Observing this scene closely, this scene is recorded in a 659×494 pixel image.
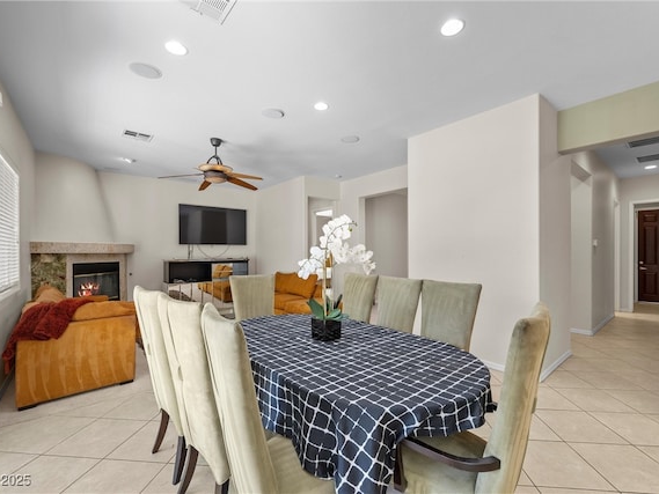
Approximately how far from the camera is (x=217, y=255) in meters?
6.69

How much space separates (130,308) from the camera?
2865 millimetres

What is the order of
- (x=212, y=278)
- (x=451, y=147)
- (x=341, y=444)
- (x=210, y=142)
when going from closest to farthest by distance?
(x=341, y=444)
(x=451, y=147)
(x=210, y=142)
(x=212, y=278)

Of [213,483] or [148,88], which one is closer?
[213,483]

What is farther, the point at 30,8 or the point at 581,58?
the point at 581,58

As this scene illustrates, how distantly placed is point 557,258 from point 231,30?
11.0ft

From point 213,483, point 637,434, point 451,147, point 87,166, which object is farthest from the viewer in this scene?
point 87,166

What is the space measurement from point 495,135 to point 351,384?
2849mm

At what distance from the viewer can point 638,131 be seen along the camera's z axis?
101 inches

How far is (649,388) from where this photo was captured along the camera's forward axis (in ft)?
8.62

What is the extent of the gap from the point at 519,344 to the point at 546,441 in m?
1.58

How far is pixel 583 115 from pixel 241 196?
595 centimetres

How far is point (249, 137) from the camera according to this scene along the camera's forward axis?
150 inches

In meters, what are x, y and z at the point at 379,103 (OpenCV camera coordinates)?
(0.47, -1.35, 2.93)

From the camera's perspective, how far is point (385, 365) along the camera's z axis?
139 centimetres

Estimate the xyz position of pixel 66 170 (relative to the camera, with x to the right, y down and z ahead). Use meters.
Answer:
(-3.89, -1.14, 4.72)

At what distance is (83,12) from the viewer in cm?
183

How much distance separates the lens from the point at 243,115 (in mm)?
3201

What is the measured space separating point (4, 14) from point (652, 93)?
181 inches

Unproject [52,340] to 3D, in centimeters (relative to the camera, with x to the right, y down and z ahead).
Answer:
(-216, 73, 249)

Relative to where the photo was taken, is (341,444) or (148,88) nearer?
(341,444)

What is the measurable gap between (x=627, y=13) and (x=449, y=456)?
2.58m

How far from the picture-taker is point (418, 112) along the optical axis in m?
3.10
